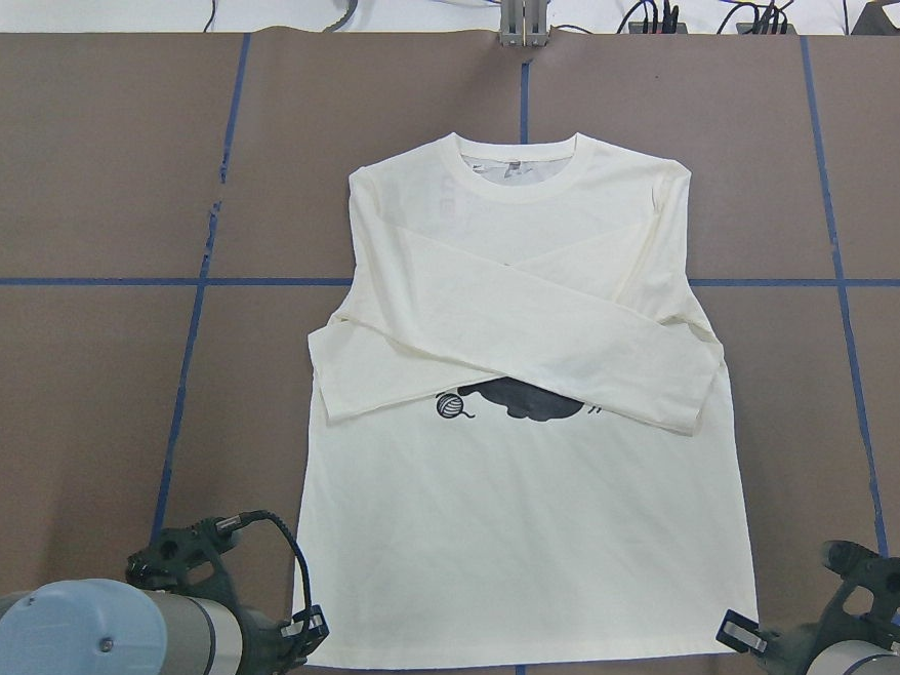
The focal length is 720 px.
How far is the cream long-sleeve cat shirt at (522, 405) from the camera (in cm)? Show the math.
Actual size ≈ 64.4 cm
Opposite edges: (514, 146), (529, 664)
Size in the image = √((529 − 514)² + (664 − 146)²) = 518 px
Distance from the camera = focal length × actual size ÷ size in the image = 720 × 64.4 ÷ 518 = 89.5 cm
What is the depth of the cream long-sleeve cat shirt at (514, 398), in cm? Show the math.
Actual size ≈ 46.4 cm
Opposite edges: (314, 404), (713, 392)
Size in the image = √((713 − 314)² + (404 − 392)²) = 399 px
Distance from the camera = focal length × actual size ÷ size in the image = 720 × 46.4 ÷ 399 = 83.7 cm
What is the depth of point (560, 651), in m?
0.745
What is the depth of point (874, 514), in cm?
80.0
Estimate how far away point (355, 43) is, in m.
1.032
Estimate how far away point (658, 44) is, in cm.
103.7
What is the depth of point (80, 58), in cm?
102.1
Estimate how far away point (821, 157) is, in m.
0.976
